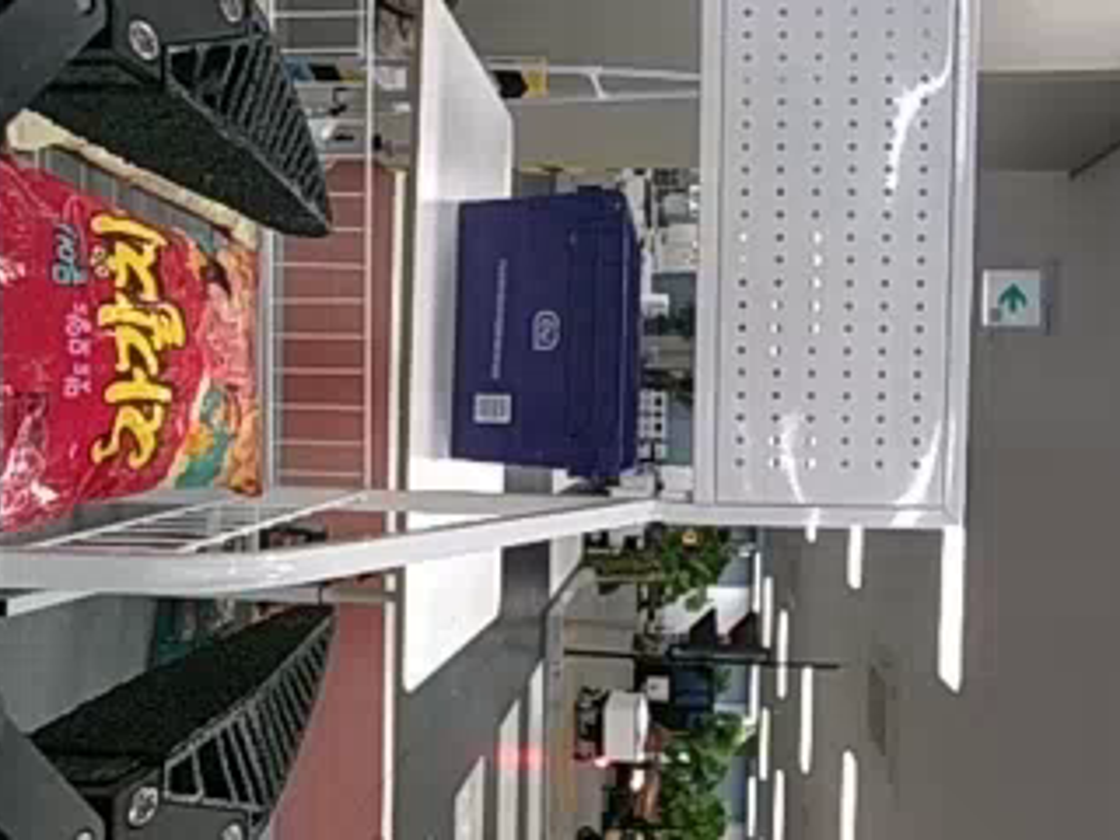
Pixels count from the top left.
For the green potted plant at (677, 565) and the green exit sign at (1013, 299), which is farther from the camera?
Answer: green potted plant
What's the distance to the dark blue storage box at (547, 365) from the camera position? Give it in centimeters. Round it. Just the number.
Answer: 141
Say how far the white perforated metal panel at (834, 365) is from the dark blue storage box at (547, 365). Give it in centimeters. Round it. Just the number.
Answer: 92
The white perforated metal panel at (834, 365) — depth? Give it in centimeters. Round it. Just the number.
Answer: 54
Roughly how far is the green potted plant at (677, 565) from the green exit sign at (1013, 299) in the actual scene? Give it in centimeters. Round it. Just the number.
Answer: 633
